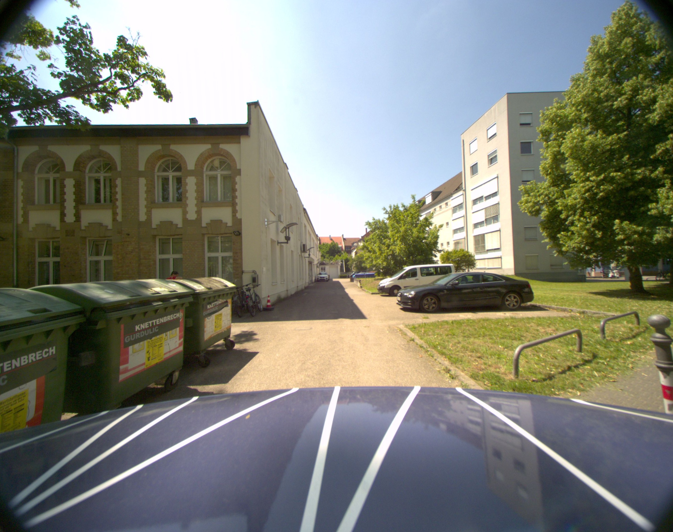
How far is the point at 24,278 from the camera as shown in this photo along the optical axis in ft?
32.1

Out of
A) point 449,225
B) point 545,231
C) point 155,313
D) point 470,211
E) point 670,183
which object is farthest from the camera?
point 449,225

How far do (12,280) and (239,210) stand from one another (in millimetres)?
9631

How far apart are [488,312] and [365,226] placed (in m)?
17.6

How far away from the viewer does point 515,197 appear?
25150 millimetres

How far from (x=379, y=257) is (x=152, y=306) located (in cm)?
2092

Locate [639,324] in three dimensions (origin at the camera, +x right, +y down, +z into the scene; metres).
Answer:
(7.53, 1.40, 5.89)

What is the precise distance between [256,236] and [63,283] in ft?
27.0

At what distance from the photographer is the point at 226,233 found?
997 centimetres

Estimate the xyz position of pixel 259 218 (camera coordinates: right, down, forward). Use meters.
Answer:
(-3.29, -2.09, 9.92)

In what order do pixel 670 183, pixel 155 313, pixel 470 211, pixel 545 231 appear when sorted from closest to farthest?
pixel 155 313, pixel 670 183, pixel 545 231, pixel 470 211

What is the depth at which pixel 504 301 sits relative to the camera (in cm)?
788

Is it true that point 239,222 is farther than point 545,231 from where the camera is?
No

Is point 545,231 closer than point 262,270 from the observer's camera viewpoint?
No

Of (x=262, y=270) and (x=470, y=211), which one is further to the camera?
(x=470, y=211)

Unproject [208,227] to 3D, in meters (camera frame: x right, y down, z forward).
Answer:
(-5.42, -1.71, 9.87)

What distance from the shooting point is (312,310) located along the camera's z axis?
33.9 ft

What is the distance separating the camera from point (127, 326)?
240 centimetres

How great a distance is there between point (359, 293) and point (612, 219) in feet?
45.9

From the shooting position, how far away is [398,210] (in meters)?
27.1

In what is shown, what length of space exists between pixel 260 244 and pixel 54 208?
29.4 feet

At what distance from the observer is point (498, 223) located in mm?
27094

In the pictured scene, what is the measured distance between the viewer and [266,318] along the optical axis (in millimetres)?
8677
